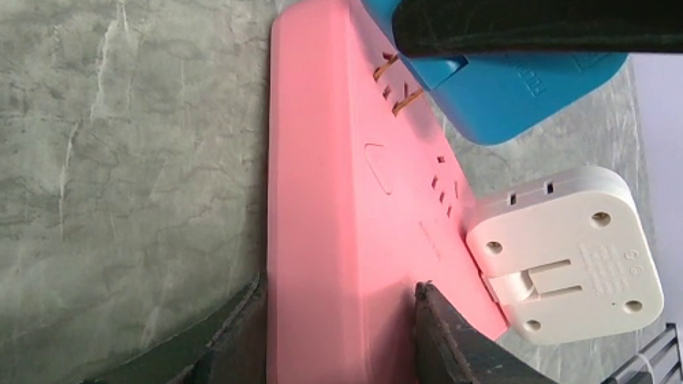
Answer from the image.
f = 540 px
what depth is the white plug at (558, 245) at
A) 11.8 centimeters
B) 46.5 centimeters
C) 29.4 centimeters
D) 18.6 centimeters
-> D)
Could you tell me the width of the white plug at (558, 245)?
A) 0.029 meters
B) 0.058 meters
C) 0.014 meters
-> B)
